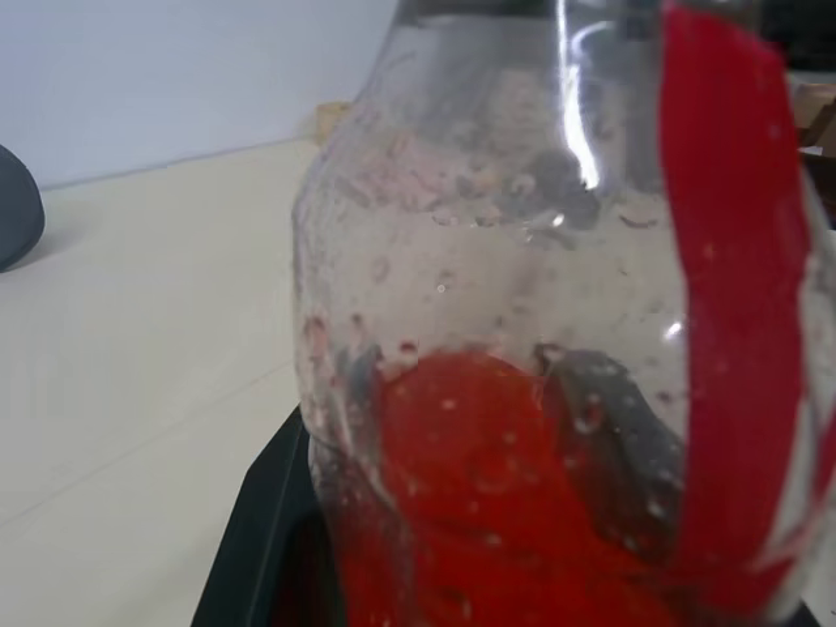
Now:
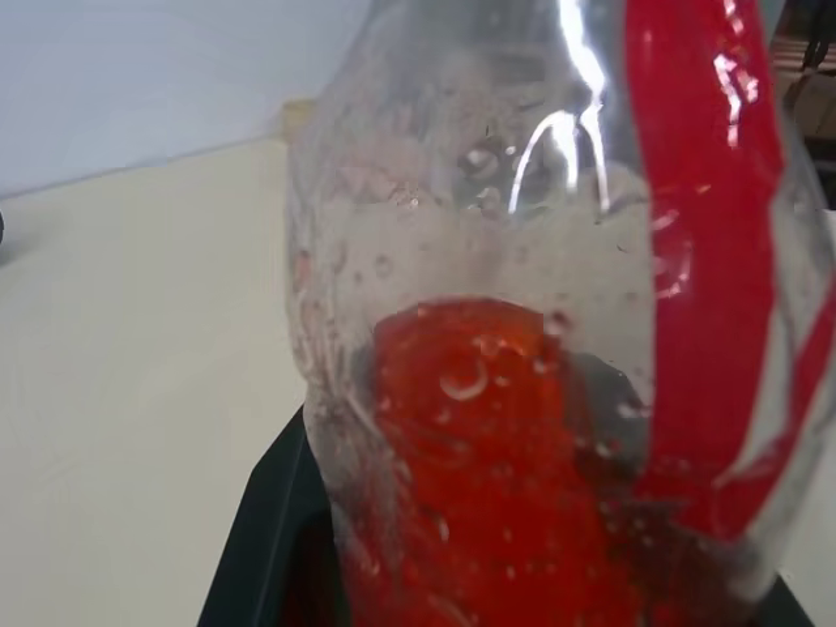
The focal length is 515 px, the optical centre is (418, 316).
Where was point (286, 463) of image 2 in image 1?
on the gripper
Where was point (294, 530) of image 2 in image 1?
on the gripper
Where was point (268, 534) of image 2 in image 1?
on the gripper
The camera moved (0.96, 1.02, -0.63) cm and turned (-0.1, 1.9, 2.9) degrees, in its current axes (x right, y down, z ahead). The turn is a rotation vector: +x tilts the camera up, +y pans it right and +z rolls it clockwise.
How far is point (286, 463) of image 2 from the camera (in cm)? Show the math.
Match in image 1: it moves with the camera, so can't triangulate
Depth by eye ~ 6.9 cm
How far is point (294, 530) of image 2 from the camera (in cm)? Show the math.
Match in image 1: it moves with the camera, so can't triangulate
Depth by eye ~ 6.1 cm
